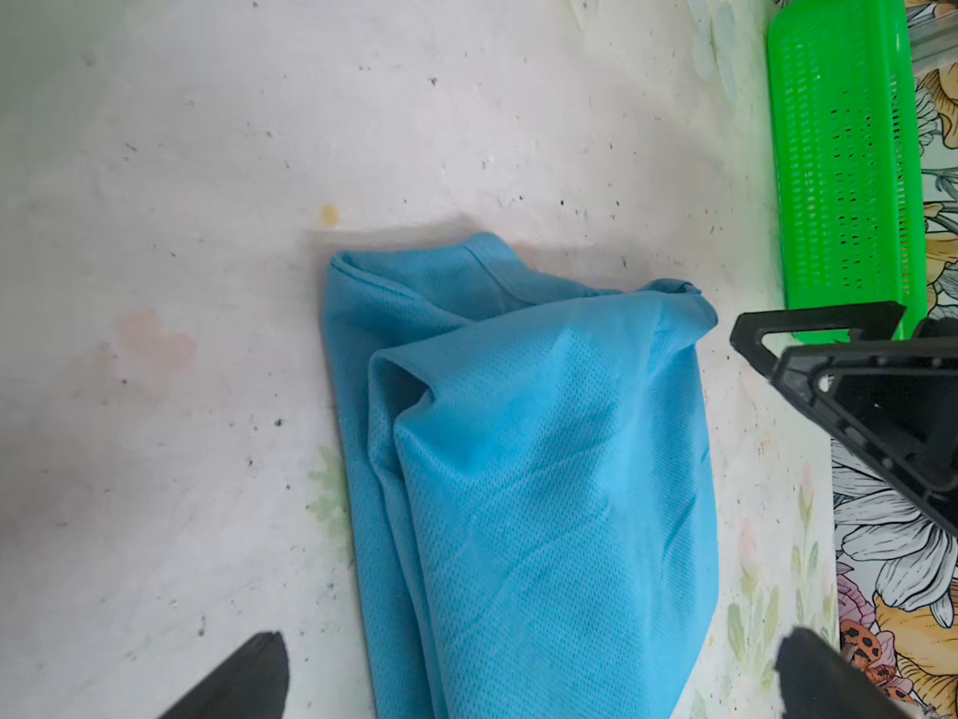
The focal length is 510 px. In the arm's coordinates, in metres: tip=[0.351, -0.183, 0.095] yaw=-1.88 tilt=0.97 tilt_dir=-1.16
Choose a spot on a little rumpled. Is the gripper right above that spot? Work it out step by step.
Little rumpled: at (536, 504)
Going straight down, the gripper lands at: (321, 581)
Gap right in the picture ~ 0.053 m
Gap up in the picture ~ 0.019 m
Picture right, in the arm's axes = (cos(yaw), sin(yaw)) = (cos(-1.88), sin(-1.88)) = (-0.304, -0.953)
Picture up, in the arm's axes = (-sin(yaw), cos(yaw)) = (0.953, -0.304)
Move = gap right * picture right + gap up * picture up = 0.053 * (-0.304, -0.953) + 0.019 * (0.953, -0.304) = (0.002, -0.056) m
Target = tip + move = (0.351, -0.183) + (0.002, -0.056) = (0.353, -0.239) m
Distance to move = sqrt(0.002**2 + (-0.056)**2) = 0.056 m
Lined up (within 0.02 m)? 0.056 >= 0.02, so no
